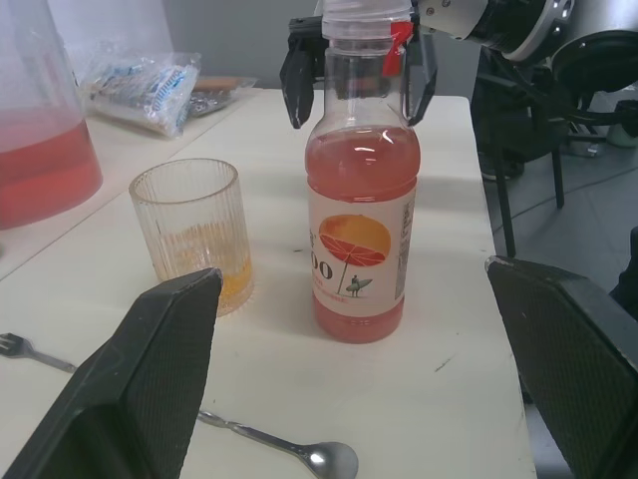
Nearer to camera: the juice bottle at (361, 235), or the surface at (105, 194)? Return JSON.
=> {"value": "juice bottle at (361, 235)"}
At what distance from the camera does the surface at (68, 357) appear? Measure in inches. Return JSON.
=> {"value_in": 9.9}
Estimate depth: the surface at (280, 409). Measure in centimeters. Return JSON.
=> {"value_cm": 21.7}
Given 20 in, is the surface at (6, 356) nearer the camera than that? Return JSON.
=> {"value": true}
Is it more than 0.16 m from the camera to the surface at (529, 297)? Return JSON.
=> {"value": false}
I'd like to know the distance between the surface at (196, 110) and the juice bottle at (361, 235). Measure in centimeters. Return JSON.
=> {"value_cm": 51.4}
